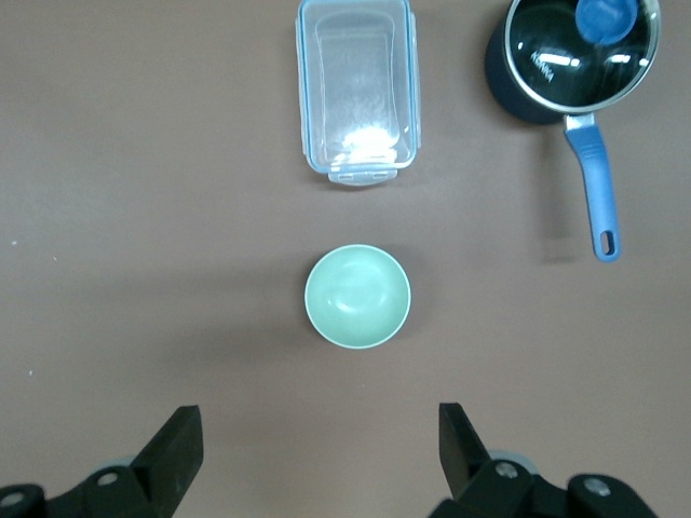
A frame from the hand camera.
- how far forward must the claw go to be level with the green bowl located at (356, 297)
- 0.408 metres.
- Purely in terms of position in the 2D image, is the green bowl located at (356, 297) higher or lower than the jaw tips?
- Higher.
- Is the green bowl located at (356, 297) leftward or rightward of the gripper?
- Right.
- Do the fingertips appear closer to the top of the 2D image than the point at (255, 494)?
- Yes.
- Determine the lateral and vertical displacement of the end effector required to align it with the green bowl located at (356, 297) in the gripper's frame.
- Right: 0.026 metres / down: 0.038 metres.
